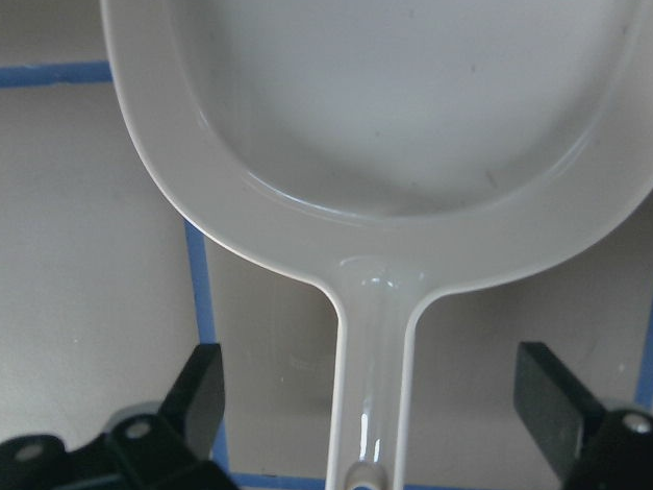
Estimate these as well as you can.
If I'm looking through this camera, how far away is pixel (x=548, y=17)?
(1) 13.6 in (2) 22.9 in (3) 8.1 in
Answer:
3
What distance separates pixel (x=628, y=246) from the camera?
(1) 15.1 in (2) 5.6 in (3) 9.2 in (4) 24.9 in
Answer:
3
How far into the scene is pixel (x=529, y=124), counting from the camera?
(1) 8.7 in (2) 5.8 in (3) 12.8 in
Answer:
1
How far is pixel (x=522, y=128) from where the picture was taken?
(1) 18.6 in (2) 4.1 in (3) 8.7 in
Answer:
3
